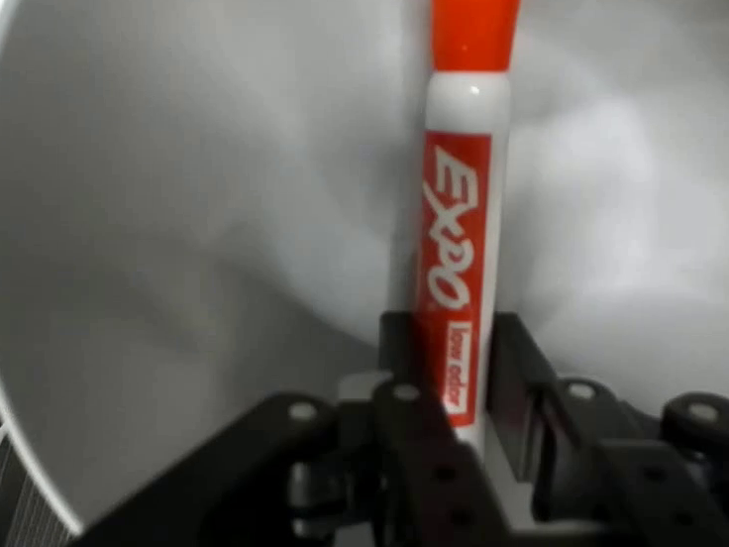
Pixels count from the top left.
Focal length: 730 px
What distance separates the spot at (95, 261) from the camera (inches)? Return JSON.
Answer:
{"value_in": 5.1}
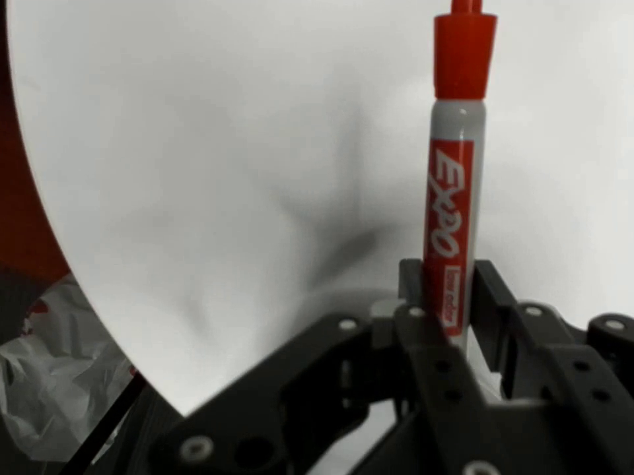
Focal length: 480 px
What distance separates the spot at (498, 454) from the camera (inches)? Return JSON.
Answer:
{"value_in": 2.8}
